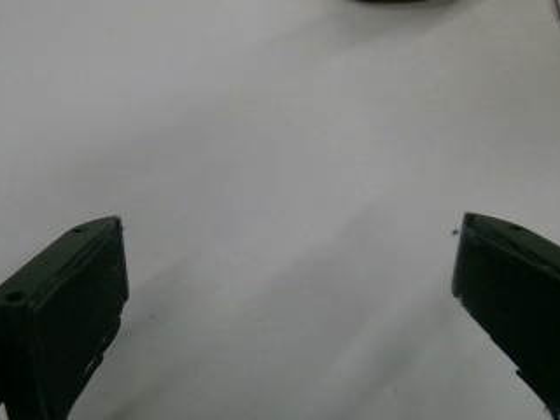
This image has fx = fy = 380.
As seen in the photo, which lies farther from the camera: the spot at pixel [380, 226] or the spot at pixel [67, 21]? The spot at pixel [67, 21].
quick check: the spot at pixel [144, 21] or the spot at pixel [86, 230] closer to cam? The spot at pixel [86, 230].
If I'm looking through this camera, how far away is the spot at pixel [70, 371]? 63 mm.
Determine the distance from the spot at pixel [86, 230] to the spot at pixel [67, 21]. 145 mm.
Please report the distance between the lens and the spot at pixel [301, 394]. 108 mm.
